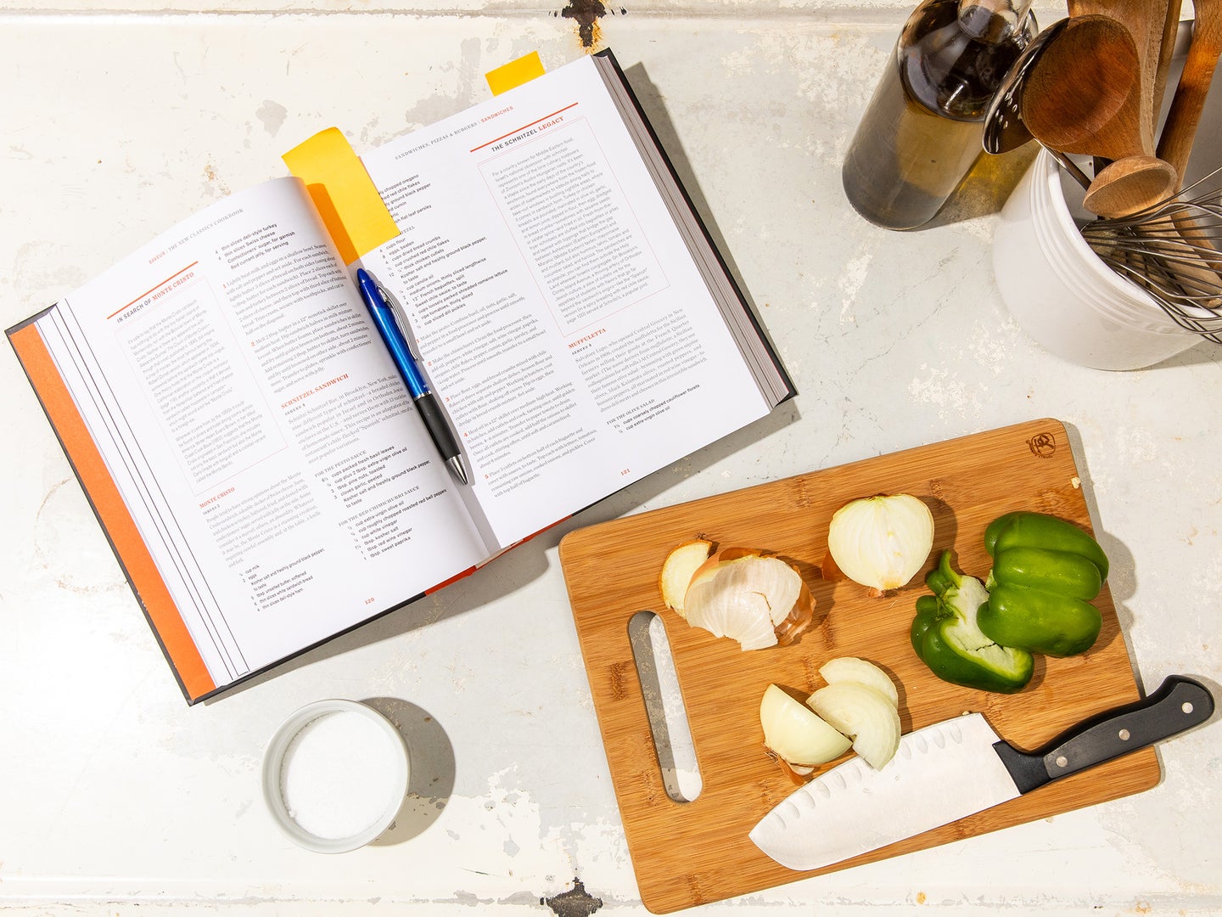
- How much is the width of the blue ballpoint pen in cm?
- It's about 1.0 cm across.
- What's the span of the blue ballpoint pen along its longest direction in cm?
- Probably 14.2 cm.
- How much length does the book page at pixel 260,432 have in cm?
- I make the book page at pixel 260,432 about 24.9 cm.
- From this photo, how wide is the green bell pepper at pixel 1043,585 in cm?
- I'd estimate 8.2 cm.
- I need the width of the book page at pixel 260,432. Answer in cm.
- About 17.1 cm across.
- Tell me how long the halved green bell pepper at pixel 963,636 is, end to end. Answer in cm.
- Best guess, 8.2 cm.
- is the small glass bowl thinner than 20 cm across
Yes or no?
- Yes
